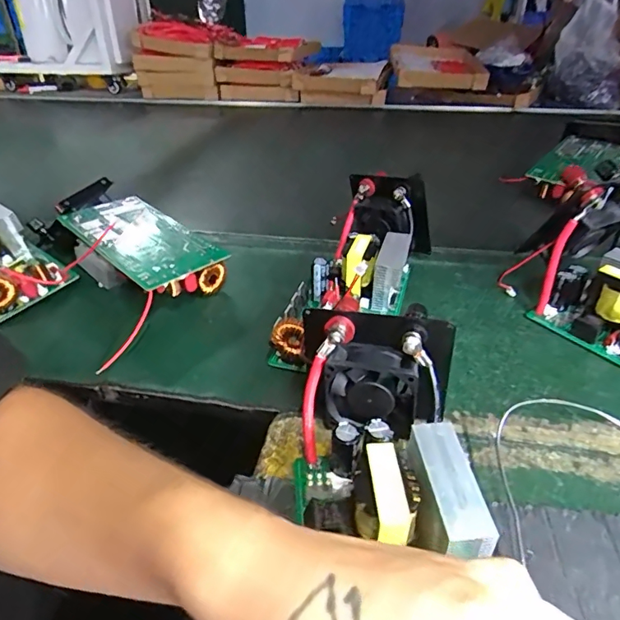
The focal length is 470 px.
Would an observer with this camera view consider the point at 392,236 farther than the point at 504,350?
Yes

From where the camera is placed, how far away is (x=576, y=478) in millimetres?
301

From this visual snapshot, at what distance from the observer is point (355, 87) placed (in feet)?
3.88

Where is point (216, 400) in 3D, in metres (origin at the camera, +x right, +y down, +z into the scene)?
(-0.074, 0.072, 0.370)

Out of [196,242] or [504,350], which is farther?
[196,242]

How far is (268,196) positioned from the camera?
142.0cm

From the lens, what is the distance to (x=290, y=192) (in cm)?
137.5

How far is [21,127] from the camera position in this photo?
1581 mm

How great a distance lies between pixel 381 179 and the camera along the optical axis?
50.9cm

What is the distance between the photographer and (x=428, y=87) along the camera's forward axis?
46.30 inches

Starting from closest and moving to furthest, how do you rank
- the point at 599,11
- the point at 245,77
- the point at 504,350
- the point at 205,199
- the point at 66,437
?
the point at 66,437 → the point at 504,350 → the point at 599,11 → the point at 245,77 → the point at 205,199

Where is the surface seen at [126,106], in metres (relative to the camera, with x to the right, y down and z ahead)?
(-0.575, -0.637, 1.463)

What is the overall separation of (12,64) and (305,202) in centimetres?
103.6

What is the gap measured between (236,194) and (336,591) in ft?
4.65

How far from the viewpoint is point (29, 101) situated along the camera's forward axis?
1.53 m

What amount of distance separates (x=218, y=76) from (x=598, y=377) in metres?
1.26

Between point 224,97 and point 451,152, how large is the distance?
655 mm

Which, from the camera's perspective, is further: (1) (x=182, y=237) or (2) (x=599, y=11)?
(2) (x=599, y=11)

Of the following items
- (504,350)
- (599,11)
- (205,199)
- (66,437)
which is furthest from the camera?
(205,199)

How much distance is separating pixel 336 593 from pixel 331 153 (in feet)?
4.03

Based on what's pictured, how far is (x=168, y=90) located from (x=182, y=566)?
1.44 metres

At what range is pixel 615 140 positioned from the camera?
0.73 meters

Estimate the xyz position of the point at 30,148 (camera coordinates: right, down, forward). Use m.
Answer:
(-0.964, -0.557, 1.611)
